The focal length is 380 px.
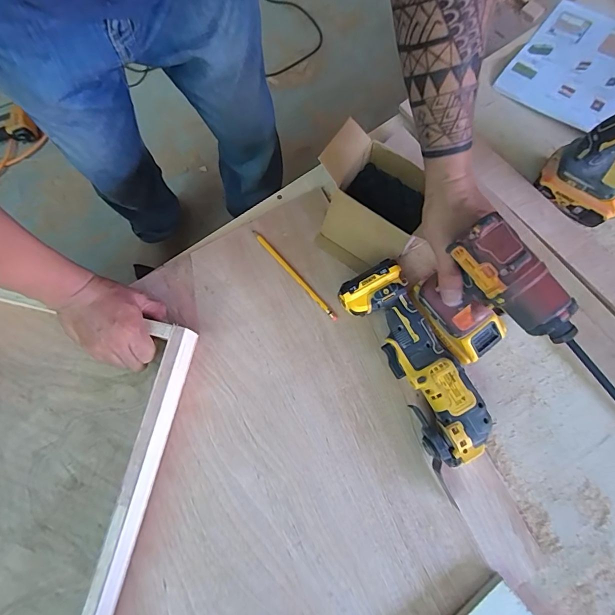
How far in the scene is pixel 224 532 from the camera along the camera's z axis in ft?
1.619

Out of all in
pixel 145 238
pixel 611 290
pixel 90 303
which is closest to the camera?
pixel 90 303

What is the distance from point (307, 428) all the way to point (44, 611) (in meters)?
0.384

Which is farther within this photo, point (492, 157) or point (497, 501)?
point (492, 157)

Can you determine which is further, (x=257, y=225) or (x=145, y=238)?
(x=145, y=238)

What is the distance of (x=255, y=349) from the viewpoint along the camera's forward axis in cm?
54.5

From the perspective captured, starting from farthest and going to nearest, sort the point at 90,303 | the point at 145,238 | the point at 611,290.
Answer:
the point at 145,238 > the point at 611,290 > the point at 90,303

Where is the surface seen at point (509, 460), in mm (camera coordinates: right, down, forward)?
(268, 203, 509)

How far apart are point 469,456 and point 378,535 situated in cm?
15.3

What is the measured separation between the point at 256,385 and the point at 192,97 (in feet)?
1.519

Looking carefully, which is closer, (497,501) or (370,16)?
(497,501)

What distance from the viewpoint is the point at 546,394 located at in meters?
0.527

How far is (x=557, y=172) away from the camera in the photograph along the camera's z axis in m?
0.534

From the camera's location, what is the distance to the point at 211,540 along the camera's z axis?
49.2 cm

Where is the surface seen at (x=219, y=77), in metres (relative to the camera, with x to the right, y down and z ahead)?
(-0.126, -0.330, 0.551)

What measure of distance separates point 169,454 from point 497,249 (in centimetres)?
46.5

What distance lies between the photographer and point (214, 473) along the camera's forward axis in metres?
0.508

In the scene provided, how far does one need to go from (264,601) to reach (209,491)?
0.146m

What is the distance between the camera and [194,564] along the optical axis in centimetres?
48.5

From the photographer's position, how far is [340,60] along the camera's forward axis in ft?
4.234

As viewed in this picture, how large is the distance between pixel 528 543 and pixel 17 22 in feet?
2.825

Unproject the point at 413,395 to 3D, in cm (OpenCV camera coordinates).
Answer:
(14.5, 12.1, 52.5)

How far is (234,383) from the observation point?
53.5 cm
